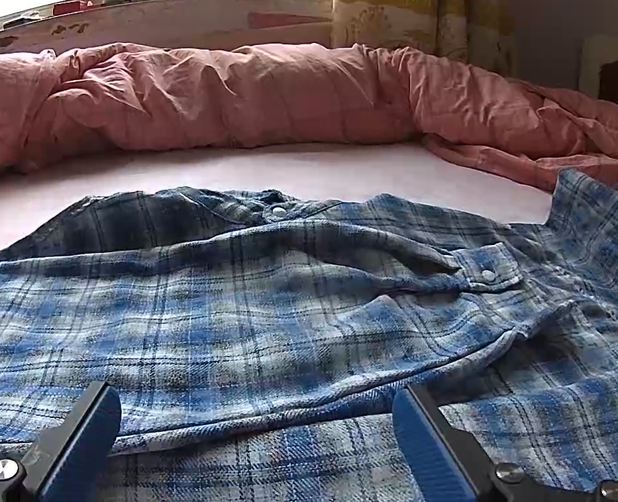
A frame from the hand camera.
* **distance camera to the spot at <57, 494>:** 6.0 cm
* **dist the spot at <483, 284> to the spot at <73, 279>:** 31.2 cm
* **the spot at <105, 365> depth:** 18.7 cm
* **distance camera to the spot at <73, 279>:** 26.8 cm
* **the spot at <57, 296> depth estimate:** 24.8 cm
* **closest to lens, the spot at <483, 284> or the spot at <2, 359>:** The spot at <2, 359>
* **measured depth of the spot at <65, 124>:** 59.2 cm
